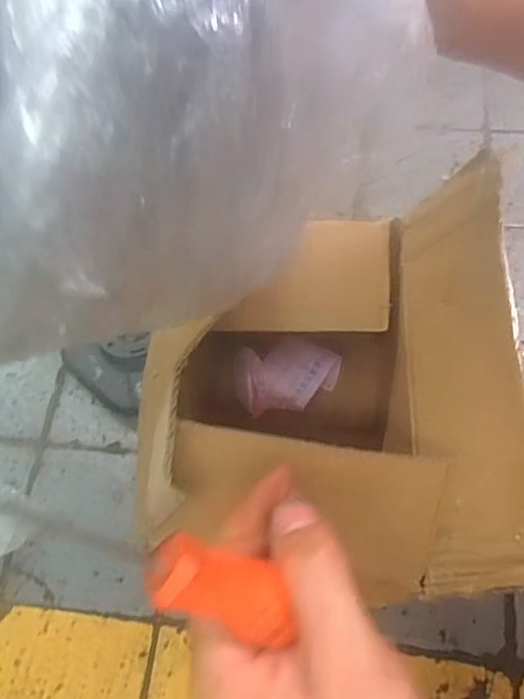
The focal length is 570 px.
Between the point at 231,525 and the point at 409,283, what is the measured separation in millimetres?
244

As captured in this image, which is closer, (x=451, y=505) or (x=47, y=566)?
(x=451, y=505)

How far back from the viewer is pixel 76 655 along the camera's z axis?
1.629 ft

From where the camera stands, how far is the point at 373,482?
1.007 ft

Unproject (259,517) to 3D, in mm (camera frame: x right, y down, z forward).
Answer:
(-1, 75, 251)

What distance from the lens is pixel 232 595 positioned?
0.625ft

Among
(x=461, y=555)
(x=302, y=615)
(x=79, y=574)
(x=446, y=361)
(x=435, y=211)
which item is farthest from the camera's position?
(x=79, y=574)

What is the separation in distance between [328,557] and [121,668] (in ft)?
1.259

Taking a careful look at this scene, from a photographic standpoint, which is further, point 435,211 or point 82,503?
point 82,503

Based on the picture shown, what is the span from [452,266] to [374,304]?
2.90 inches

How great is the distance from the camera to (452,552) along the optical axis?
0.315 m

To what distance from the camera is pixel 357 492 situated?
12.37 inches

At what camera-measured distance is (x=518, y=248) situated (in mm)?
653

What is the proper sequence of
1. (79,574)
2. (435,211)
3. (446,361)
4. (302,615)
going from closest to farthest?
(302,615) < (446,361) < (435,211) < (79,574)

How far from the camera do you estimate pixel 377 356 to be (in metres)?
0.569

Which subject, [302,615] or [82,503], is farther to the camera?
[82,503]

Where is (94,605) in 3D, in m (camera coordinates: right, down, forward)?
(-0.152, 0.234, 0.517)

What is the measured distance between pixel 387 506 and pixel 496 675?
26.2cm

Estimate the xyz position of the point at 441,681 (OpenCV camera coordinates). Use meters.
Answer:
(0.149, 0.276, 0.457)

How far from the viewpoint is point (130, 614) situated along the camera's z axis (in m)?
0.510

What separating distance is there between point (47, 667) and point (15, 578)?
8.7 cm

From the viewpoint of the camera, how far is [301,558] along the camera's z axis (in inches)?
7.79

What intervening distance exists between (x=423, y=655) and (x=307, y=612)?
350 millimetres
